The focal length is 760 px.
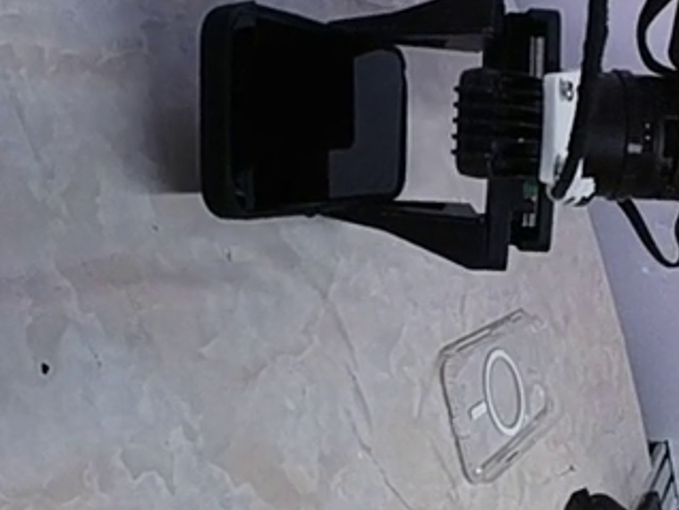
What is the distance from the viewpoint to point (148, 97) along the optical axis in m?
0.279

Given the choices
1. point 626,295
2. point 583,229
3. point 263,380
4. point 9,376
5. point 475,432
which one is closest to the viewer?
point 9,376

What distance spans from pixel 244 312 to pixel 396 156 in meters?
0.113

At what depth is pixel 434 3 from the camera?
0.307 m

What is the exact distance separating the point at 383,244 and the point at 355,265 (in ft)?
0.106

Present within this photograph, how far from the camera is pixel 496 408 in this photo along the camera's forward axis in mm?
457

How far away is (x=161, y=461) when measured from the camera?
24.1cm

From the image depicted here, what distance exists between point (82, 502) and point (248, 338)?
9.9cm

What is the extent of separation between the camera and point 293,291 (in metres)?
0.321

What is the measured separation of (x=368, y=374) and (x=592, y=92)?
0.547 ft

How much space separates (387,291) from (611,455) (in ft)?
1.207

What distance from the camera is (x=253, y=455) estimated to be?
0.277 m

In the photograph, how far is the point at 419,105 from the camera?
479 mm

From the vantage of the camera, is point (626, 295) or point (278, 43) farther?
point (626, 295)

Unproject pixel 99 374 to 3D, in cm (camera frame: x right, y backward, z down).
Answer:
(-7.5, -22.9, 3.9)

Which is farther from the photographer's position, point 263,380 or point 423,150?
point 423,150

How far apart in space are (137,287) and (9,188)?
0.186ft

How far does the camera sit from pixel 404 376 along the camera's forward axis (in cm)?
37.8

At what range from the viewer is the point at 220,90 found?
0.245m

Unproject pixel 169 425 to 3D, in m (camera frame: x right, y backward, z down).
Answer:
(-0.056, -0.248, 0.059)

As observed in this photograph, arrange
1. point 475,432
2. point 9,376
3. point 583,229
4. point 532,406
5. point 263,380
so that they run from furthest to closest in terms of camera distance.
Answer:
point 583,229, point 532,406, point 475,432, point 263,380, point 9,376

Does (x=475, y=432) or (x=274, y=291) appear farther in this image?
(x=475, y=432)

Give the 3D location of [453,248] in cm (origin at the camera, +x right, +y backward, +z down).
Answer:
(4.8, -31.6, -0.2)
